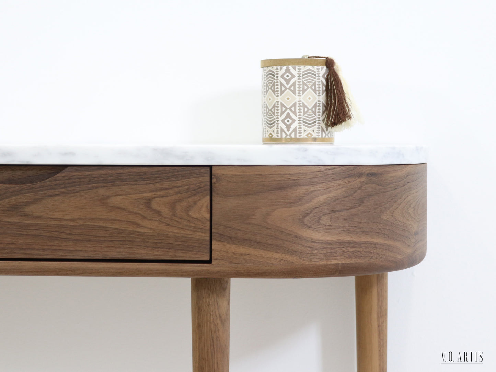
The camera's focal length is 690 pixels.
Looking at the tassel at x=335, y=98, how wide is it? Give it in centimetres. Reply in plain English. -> The real width of the tassel at x=335, y=98 is roughly 2.6 centimetres.
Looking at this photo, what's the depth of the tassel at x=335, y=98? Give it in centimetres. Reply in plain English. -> Relative to the camera, the tassel at x=335, y=98 sits at a depth of 84.7 centimetres.
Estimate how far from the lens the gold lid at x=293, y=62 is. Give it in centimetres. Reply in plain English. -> The depth of the gold lid at x=293, y=62 is 85.5 centimetres.
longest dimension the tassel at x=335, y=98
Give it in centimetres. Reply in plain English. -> The span of the tassel at x=335, y=98 along its longest direction is 8.7 centimetres.
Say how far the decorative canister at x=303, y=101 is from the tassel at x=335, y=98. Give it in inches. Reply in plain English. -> As the crow flies, the decorative canister at x=303, y=101 to the tassel at x=335, y=98 is 1.6 inches.
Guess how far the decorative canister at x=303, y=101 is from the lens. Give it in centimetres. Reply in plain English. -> From where the picture was taken, the decorative canister at x=303, y=101 is about 85.4 centimetres away.
